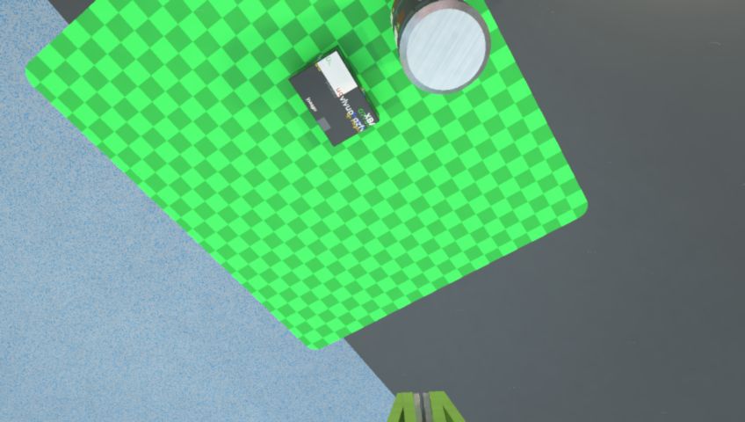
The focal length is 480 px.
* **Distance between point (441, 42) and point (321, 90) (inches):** 6
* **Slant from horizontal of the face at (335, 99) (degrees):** 0
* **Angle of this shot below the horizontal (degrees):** 59
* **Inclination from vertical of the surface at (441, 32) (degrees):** 90
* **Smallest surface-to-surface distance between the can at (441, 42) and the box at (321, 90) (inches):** 2
